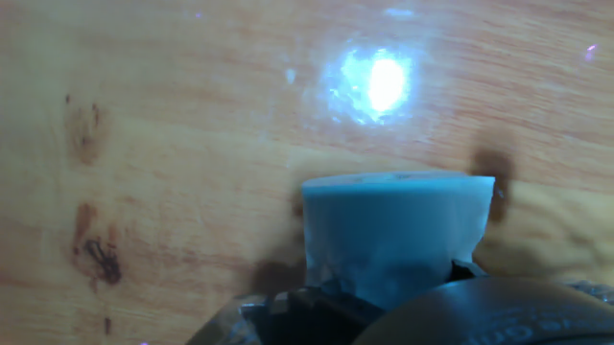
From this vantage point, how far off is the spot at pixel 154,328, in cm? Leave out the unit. 31
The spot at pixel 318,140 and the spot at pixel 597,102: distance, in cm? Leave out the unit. 17
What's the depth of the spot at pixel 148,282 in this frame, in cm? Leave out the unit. 30
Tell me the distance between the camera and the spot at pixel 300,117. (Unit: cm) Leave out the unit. 28
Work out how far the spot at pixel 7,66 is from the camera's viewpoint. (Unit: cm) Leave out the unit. 29
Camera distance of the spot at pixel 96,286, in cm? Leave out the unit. 31
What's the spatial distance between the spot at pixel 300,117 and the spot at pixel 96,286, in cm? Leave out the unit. 19
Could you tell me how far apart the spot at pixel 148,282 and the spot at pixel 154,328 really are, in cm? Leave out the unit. 3
